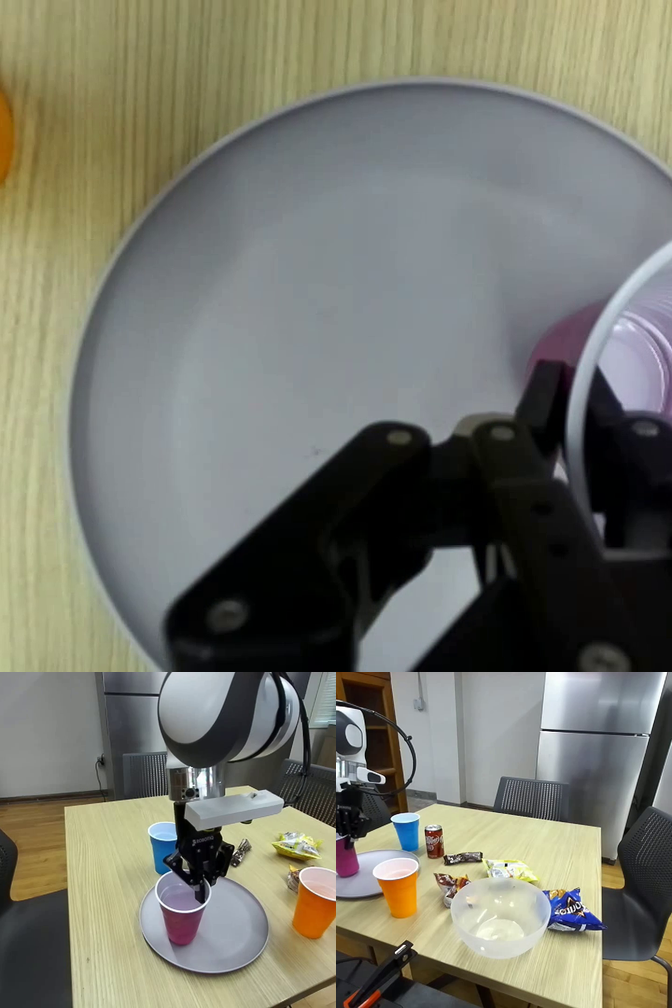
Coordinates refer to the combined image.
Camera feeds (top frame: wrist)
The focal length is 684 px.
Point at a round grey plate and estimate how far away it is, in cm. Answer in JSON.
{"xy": [343, 279], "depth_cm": 25.8}
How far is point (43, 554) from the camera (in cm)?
26.7
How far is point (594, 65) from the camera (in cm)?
25.5
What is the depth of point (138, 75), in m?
0.252
